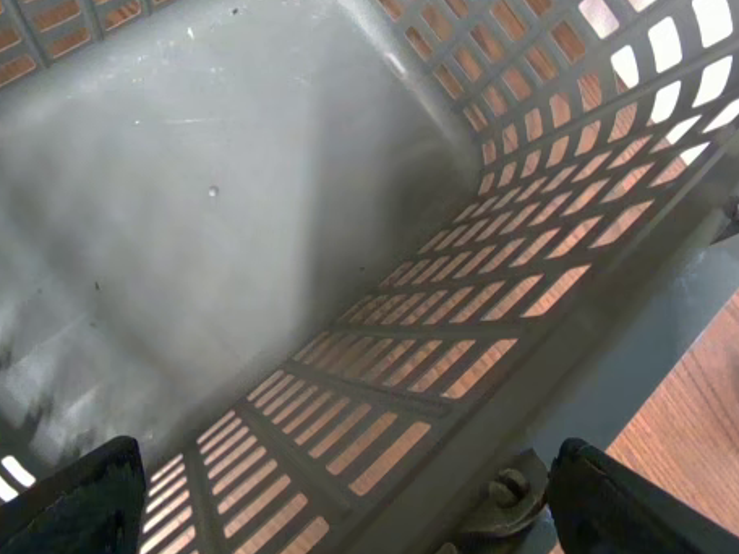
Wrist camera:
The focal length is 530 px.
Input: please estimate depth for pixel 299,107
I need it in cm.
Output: around 37.4 centimeters
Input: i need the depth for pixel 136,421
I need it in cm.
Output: around 30.9 centimeters
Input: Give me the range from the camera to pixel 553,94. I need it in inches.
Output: around 13.1 inches
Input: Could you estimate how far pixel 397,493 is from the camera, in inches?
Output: around 4.7 inches
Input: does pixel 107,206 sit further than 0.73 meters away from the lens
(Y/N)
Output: N
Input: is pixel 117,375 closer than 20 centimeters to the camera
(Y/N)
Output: N
